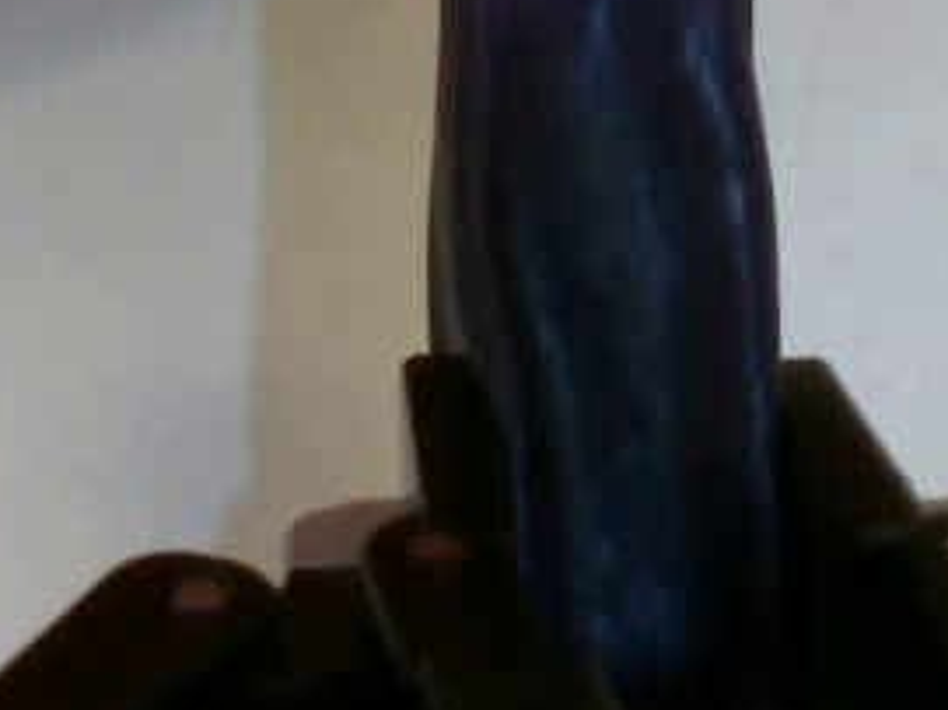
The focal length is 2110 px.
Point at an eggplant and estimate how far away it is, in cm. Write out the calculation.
Pixel: (599, 148)
Edges: (441, 47), (745, 37)
Size in pixels = √((745 − 441)² + (47 − 37)²) = 304 px
Real size ≈ 2.5 cm
Depth = focal length × real size ÷ size in pixels = 2110 × 2.5 ÷ 304 = 17.4 cm
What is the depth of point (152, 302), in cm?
31.8
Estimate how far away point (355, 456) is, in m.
0.310
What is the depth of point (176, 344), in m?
0.316
